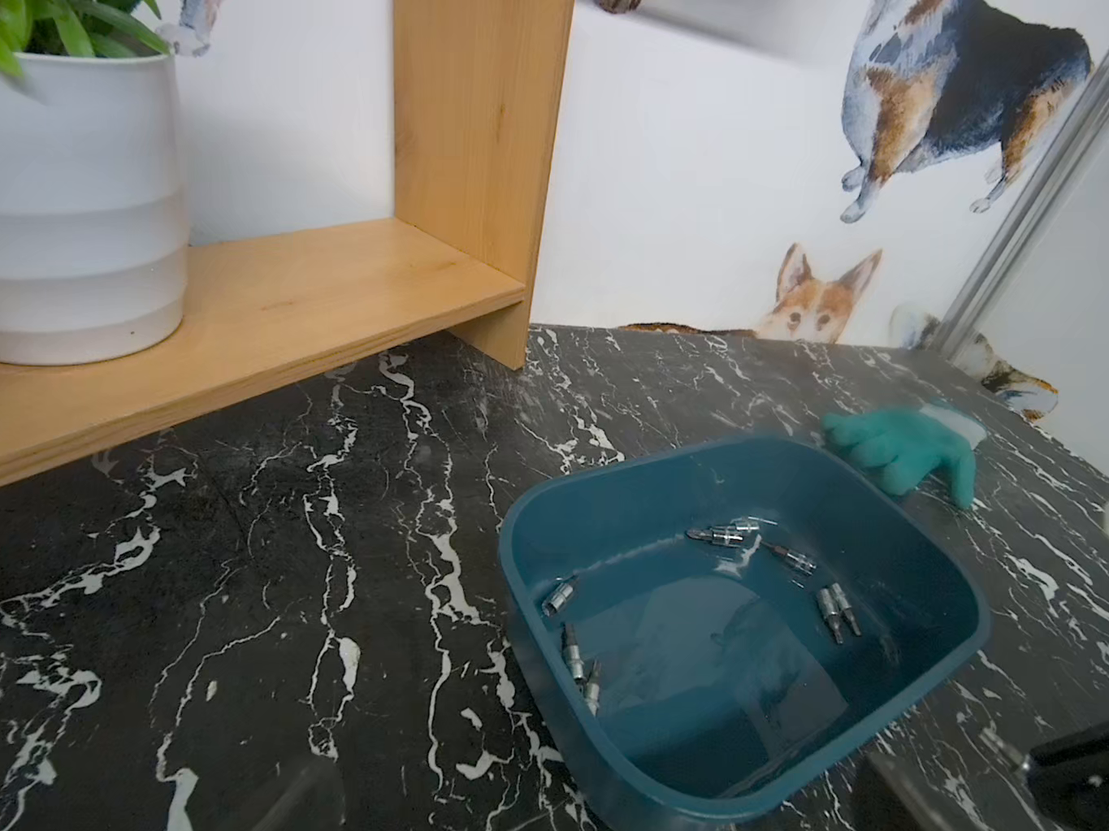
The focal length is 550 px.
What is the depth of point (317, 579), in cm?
28.5
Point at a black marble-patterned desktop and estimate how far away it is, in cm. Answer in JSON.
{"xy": [260, 633], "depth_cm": 25.6}
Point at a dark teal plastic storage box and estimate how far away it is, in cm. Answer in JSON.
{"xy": [683, 759], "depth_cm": 25.4}
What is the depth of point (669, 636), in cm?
30.3
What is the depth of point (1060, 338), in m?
0.70
